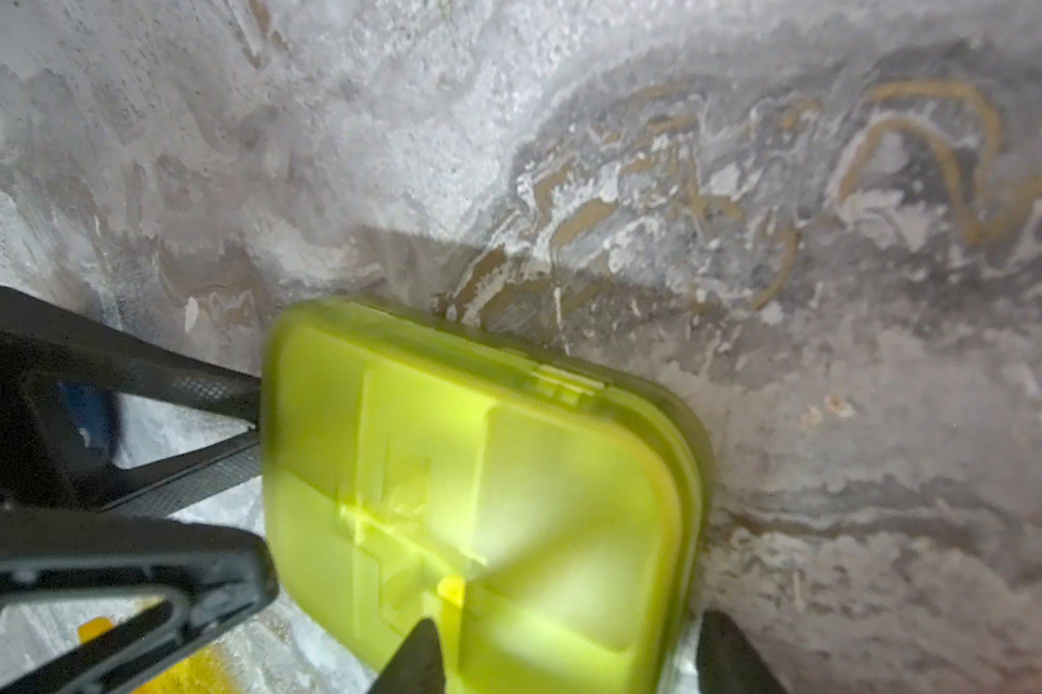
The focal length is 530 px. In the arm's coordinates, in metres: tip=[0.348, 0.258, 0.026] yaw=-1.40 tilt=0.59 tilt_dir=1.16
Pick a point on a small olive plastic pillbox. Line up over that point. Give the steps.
Small olive plastic pillbox: at (490, 479)
Where the gripper would land: (583, 649)
Gap right in the image ~ -0.013 m
Gap up in the image ~ 0.031 m
Image right, in the arm's axes = (cos(yaw), sin(yaw)) = (cos(-1.40), sin(-1.40)) = (0.170, -0.985)
Image up, in the arm's axes = (-sin(yaw), cos(yaw)) = (0.985, 0.170)
Move = gap right * image right + gap up * image up = -0.013 * (0.170, -0.985) + 0.031 * (0.985, 0.170) = (0.028, 0.018) m
Target = tip + move = (0.348, 0.258) + (0.028, 0.018) = (0.376, 0.276) m
Distance to move = sqrt(0.028**2 + 0.018**2) = 0.033 m
Lined up to begin with (within 0.02 m)? 0.033 >= 0.02, so no
